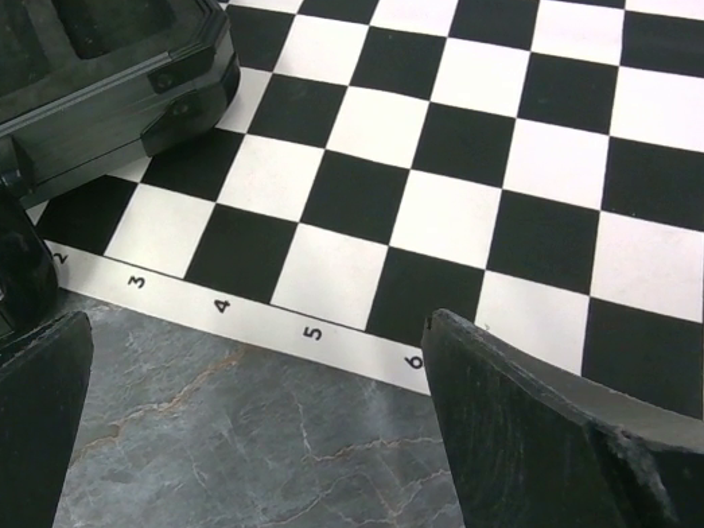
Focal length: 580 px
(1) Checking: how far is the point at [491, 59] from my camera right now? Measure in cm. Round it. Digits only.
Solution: 27
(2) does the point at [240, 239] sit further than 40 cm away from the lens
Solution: no
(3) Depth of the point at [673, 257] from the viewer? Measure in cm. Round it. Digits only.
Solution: 23
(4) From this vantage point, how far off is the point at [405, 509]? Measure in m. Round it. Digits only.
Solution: 0.19
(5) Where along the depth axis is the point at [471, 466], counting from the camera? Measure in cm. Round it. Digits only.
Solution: 12
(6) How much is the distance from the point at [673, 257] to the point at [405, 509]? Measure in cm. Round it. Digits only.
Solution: 13
